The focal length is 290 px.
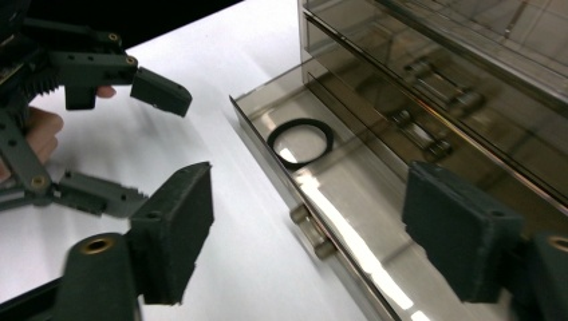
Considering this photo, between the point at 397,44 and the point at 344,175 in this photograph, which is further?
the point at 344,175

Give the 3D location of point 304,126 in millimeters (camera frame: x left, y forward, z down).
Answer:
(-17, 231, -27)

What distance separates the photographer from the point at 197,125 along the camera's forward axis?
0.811ft

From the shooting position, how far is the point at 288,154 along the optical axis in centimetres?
21.8

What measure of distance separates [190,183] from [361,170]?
148 millimetres

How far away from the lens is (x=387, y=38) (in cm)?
14.6

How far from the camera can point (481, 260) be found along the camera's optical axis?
2.60 inches

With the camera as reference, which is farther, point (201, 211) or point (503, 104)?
point (503, 104)

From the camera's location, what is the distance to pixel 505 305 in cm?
14.1

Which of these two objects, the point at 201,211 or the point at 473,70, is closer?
the point at 201,211

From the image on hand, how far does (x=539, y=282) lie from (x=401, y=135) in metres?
0.120

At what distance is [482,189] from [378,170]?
70mm

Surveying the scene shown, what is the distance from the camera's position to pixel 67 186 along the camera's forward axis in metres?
0.139

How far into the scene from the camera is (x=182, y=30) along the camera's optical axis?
12.99 inches

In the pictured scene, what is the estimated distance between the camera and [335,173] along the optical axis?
0.670 feet

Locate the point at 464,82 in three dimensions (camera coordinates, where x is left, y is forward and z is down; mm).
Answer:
(-75, 120, -32)

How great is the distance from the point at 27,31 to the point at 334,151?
204 millimetres
